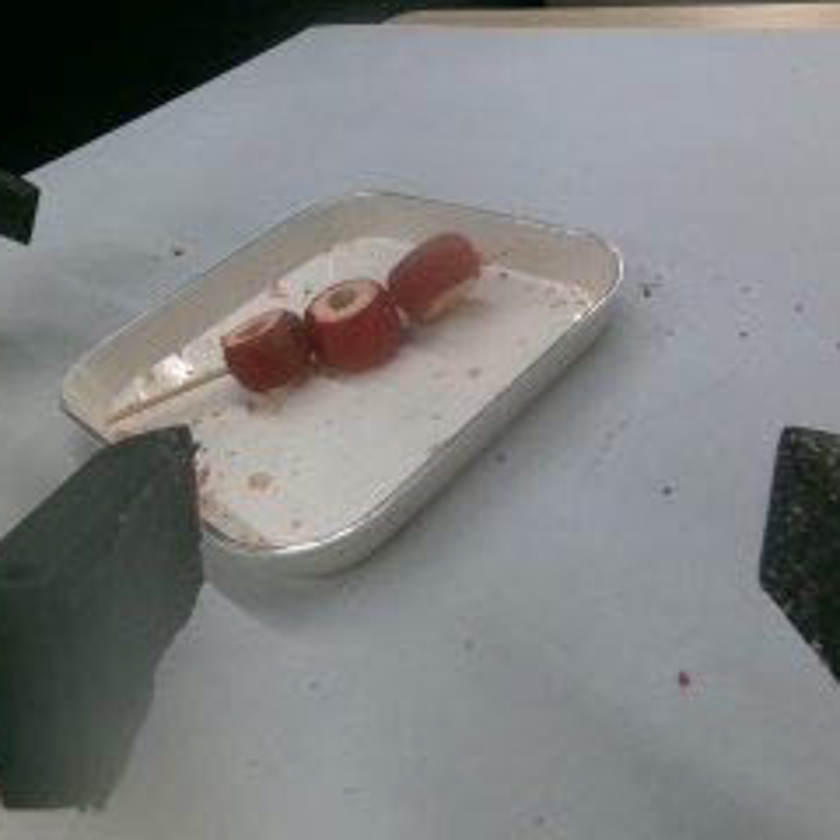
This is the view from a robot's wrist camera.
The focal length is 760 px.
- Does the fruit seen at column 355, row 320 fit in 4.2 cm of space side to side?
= Yep.
